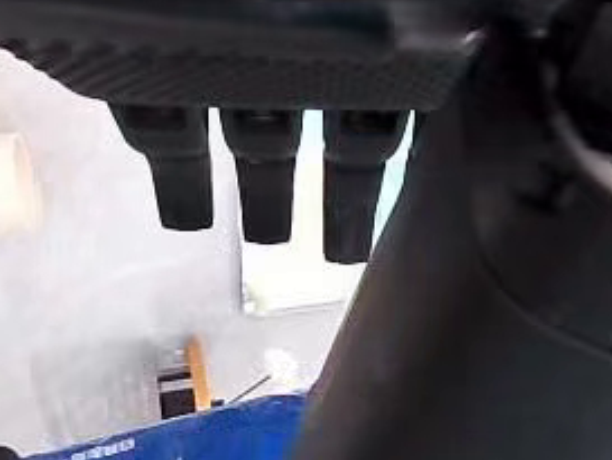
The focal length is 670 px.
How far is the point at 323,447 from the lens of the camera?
7.4 cm

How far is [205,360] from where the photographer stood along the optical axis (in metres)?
0.737

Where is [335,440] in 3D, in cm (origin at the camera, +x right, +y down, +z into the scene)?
(0.3, 2.3, 7.2)

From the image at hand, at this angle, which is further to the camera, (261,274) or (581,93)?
(261,274)

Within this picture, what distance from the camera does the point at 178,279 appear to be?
0.691 metres

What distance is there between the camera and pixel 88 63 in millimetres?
67

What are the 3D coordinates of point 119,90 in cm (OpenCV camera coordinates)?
(-1.9, -1.4, 7.4)

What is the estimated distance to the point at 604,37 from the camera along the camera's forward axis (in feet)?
0.165

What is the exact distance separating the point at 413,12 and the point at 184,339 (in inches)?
27.38

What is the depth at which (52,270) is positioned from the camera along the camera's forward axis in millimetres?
648

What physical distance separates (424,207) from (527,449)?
0.024m

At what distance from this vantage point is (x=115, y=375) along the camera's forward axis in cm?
71.4

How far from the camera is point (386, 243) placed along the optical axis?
0.220 feet

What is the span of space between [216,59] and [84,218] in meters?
0.605

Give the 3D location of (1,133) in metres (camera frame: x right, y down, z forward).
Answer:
(-0.252, -0.077, 0.586)

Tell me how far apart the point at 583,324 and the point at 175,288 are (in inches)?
26.04

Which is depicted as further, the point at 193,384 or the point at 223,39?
the point at 193,384

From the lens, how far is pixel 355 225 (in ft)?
0.480

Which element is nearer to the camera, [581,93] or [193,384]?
[581,93]

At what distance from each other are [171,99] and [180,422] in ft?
0.315
